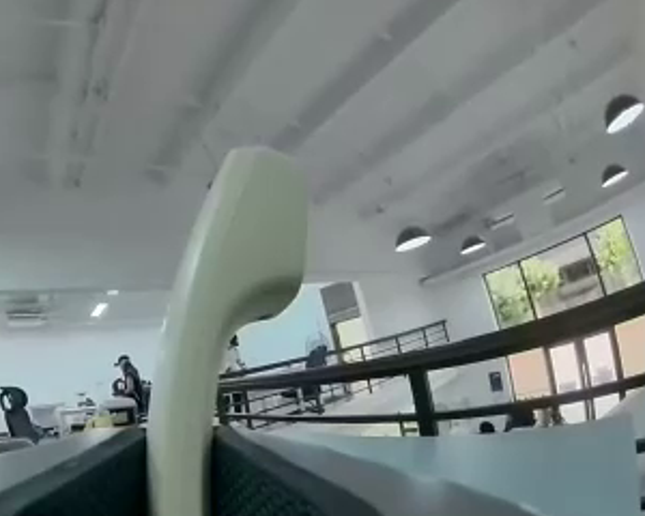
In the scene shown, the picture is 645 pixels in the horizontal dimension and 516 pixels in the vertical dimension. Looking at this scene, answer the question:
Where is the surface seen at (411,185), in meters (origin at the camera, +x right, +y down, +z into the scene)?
(1.669, -1.299, 6.296)

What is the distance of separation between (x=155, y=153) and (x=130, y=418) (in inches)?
120.67

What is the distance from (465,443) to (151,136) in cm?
380.4

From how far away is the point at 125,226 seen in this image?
11.618 ft

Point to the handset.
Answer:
[222, 302]

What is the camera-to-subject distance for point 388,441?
112.2 centimetres

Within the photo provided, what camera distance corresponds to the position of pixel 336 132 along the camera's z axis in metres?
4.563

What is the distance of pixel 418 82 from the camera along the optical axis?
4.104 meters

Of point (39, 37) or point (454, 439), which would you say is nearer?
point (454, 439)

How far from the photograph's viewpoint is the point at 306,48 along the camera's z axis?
3139 mm

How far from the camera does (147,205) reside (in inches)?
150.83

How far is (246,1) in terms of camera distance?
2.350m

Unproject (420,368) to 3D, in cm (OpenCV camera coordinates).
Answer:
(37.7, 39.8, 124.1)

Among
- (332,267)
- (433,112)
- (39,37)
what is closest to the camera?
(39,37)

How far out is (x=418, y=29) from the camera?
3255 millimetres

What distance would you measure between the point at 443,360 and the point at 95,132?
3.332 meters

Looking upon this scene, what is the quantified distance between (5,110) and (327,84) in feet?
11.441

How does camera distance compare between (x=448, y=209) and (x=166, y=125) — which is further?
(x=448, y=209)
